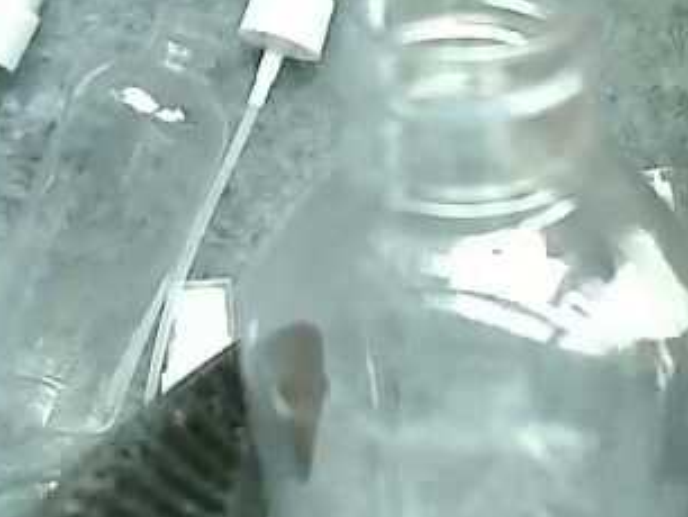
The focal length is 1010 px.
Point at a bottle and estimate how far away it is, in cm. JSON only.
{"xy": [136, 144], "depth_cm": 28.4}
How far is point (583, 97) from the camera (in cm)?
28.7
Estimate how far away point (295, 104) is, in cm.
28.6
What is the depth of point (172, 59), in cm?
28.5
